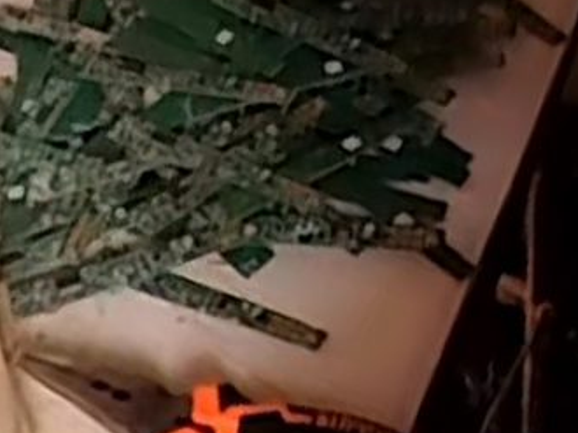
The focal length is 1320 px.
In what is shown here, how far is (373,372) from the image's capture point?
479 mm

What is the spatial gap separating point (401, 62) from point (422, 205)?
0.069 metres

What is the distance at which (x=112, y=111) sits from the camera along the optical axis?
0.558 meters

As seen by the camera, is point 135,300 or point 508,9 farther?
point 508,9

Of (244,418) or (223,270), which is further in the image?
(223,270)

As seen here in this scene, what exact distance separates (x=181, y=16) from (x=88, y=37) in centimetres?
4.5

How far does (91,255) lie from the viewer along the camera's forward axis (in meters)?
0.519

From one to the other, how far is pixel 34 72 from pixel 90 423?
0.197 m

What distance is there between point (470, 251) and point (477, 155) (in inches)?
1.94

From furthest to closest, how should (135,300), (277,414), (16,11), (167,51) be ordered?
1. (16,11)
2. (167,51)
3. (135,300)
4. (277,414)

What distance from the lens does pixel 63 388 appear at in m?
0.465

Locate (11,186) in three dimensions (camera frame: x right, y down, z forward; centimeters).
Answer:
(-11.5, -1.2, 54.3)

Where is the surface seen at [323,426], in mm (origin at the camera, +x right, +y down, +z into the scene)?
(11, 68, 437)

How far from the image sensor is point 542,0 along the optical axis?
0.622 meters

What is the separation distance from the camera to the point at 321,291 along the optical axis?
495 mm

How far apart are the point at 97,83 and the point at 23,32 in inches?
2.80

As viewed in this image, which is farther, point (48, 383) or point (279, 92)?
point (279, 92)

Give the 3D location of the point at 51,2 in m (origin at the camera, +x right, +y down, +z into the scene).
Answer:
(-0.116, -0.104, 0.634)

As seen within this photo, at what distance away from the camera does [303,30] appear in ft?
1.865

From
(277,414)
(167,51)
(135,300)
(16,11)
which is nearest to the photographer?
(277,414)

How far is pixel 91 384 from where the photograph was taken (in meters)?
0.461

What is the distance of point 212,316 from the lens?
492mm

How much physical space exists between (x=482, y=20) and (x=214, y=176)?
0.151 metres
